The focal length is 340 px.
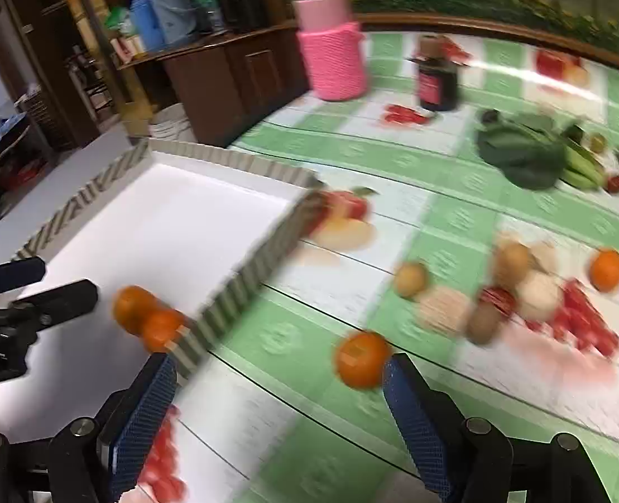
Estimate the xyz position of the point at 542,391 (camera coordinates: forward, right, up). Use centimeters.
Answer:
(14.8, 13.3, -7.5)

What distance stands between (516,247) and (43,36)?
397.4cm

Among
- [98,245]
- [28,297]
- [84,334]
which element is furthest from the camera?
[98,245]

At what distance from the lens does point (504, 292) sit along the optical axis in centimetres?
17.9

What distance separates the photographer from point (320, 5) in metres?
0.338

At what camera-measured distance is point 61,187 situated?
2382mm

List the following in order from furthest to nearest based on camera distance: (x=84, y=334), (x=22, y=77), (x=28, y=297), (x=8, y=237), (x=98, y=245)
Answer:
(x=22, y=77)
(x=8, y=237)
(x=98, y=245)
(x=84, y=334)
(x=28, y=297)

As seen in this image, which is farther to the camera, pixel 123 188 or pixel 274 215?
pixel 123 188

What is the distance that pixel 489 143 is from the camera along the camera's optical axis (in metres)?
0.296

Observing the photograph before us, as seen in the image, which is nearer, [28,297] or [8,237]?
[28,297]

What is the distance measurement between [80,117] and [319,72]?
368.7 centimetres

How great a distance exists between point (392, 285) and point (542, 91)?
40.4 cm

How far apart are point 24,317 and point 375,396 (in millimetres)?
179

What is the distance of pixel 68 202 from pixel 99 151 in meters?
3.126

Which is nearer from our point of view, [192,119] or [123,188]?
[123,188]

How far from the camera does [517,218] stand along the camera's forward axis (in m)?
0.238

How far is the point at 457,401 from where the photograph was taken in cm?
15.8

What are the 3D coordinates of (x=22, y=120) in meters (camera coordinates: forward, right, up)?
(2.367, -2.840, 1.382)

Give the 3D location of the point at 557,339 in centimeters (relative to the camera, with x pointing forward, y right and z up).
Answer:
(16.6, 15.4, -5.1)

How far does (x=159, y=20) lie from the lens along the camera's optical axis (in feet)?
3.908

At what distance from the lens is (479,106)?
0.376m

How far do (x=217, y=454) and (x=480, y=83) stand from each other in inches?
20.91

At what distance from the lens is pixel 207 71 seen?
1.321 m
